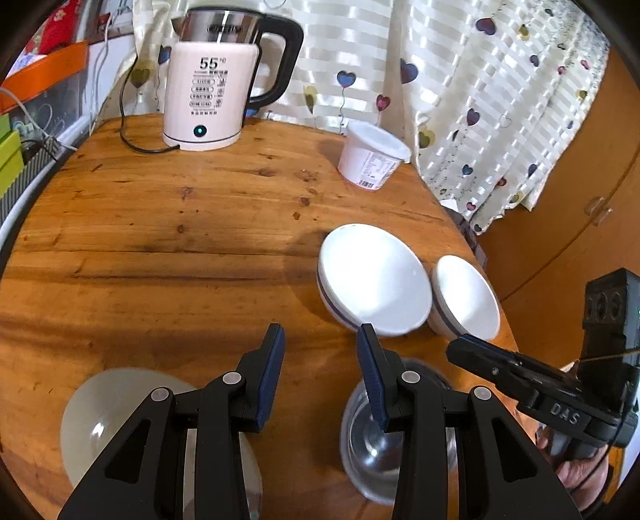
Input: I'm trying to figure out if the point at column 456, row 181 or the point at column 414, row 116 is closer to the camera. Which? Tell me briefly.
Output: It looks like the point at column 414, row 116 is nearer.
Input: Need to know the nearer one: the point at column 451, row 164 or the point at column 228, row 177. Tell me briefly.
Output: It's the point at column 228, row 177.
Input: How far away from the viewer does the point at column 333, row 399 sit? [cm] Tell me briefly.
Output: 18.9 centimetres, roughly.
